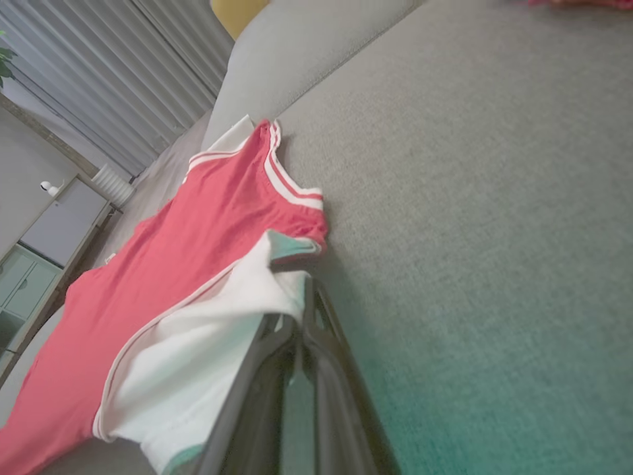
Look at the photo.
What's the spatial distance between the point at (x=132, y=294) and the point at (x=461, y=190), in inches? Use a full sentence.
The straight-line distance between the point at (x=132, y=294) and the point at (x=461, y=190) is 11.1 in.
Quick sanity check: the point at (x=428, y=314) more than 2.3 in out from the camera?
yes
For my depth test, please say which of the point at (x=453, y=61) and the point at (x=487, y=421) is the farther object. Use a full sentence.
Between the point at (x=453, y=61) and the point at (x=487, y=421), the more distant from the lens is the point at (x=453, y=61).
Estimate how far from the lens the point at (x=499, y=390) is. (in inches) Use a full sentence.
From where the picture was taken, the point at (x=499, y=390) is about 4.4 in away.
What distance is the point at (x=183, y=392) from the camera at, in inches? Use a full sentence.
Judging by eye, the point at (x=183, y=392) is 4.9 in from the camera.
what is distance of the point at (x=132, y=294) to the camera
(in inches) Use a full sentence.
The camera sees the point at (x=132, y=294) at a depth of 11.4 in.
Estimate the distance between the camera and the point at (x=461, y=190). (in inches) Use a full sentence.
The point at (x=461, y=190) lies at roughly 6.5 in from the camera.
